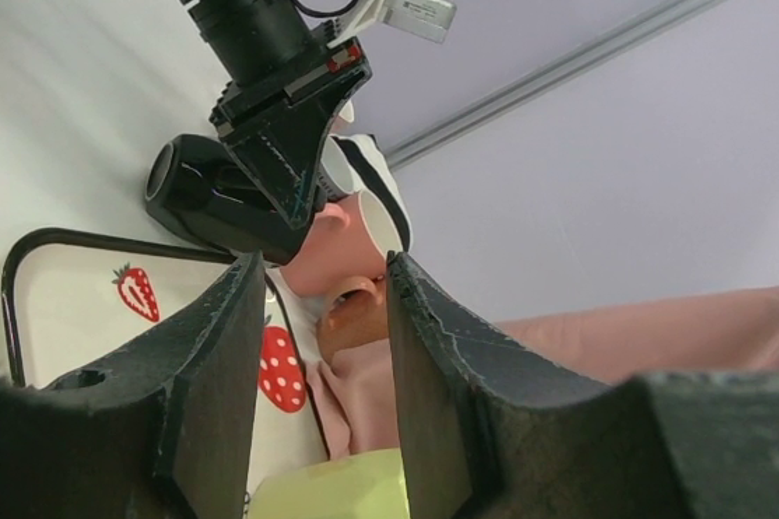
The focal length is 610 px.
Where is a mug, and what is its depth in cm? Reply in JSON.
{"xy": [353, 235], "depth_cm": 53.7}
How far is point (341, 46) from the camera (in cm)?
34.1
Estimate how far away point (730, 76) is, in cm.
81.8
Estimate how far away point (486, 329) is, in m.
0.10
